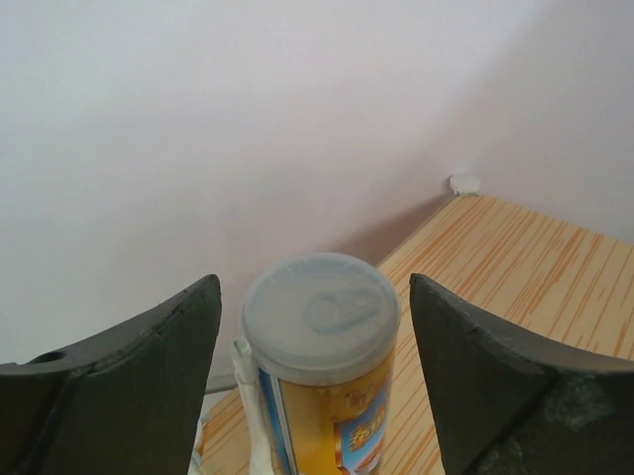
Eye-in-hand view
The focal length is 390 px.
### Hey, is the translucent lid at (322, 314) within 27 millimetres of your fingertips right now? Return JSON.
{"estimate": true}

